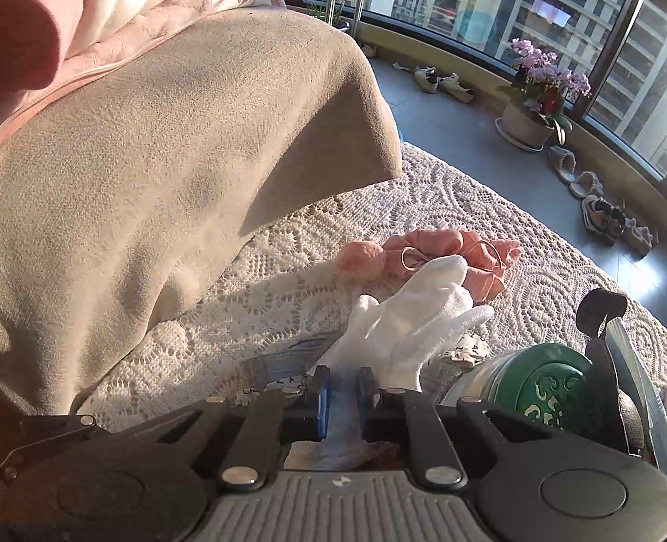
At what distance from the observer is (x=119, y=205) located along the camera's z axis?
4.70 inches

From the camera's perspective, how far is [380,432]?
8.2cm

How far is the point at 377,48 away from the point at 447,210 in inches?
78.43

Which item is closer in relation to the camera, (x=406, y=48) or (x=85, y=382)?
(x=85, y=382)

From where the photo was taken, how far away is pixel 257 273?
0.640 feet

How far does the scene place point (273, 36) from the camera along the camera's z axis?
14.3 centimetres

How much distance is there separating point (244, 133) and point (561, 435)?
0.173 m

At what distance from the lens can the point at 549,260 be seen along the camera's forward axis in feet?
0.763

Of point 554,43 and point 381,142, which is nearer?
point 381,142

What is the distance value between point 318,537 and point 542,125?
1.658m

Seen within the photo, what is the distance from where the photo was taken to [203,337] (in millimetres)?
170

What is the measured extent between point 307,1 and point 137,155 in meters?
2.365

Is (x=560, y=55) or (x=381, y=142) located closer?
(x=381, y=142)

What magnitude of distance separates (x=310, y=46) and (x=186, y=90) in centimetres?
8.2

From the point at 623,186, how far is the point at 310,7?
2109 millimetres

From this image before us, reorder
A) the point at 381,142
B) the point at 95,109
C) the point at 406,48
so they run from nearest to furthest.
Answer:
1. the point at 95,109
2. the point at 381,142
3. the point at 406,48

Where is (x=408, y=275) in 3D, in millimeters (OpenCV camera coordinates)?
(43, 2, 196)

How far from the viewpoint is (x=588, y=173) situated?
3.999ft

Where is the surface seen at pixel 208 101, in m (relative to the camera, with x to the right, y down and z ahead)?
(-0.055, -0.075, 0.132)

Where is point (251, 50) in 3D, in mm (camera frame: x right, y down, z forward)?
(-39, -105, 136)

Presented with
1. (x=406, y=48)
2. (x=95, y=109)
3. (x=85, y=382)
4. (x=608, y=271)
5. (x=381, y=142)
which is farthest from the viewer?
(x=406, y=48)

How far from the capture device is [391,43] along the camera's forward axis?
1.684 meters

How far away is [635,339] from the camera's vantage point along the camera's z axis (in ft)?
0.660
